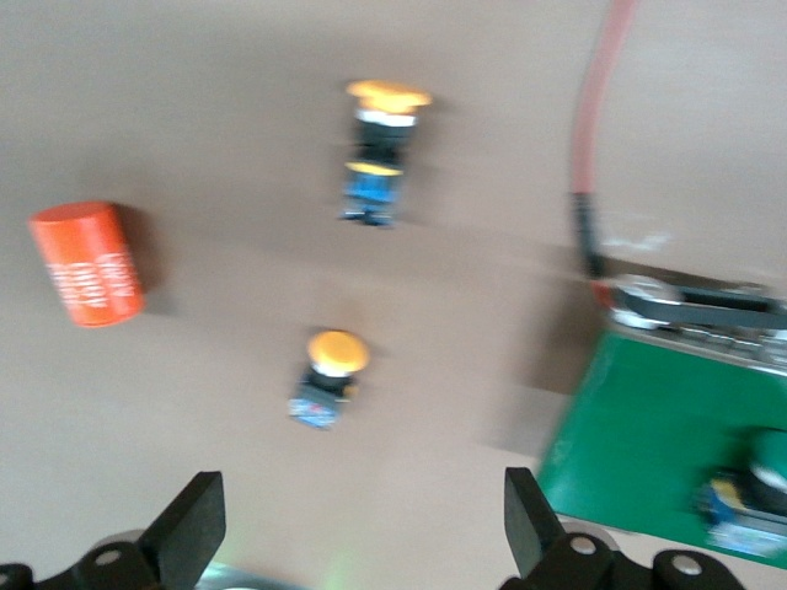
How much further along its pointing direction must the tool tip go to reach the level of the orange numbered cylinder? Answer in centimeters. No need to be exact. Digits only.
16
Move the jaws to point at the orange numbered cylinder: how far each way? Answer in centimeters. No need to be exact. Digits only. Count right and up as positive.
[-20, 9]
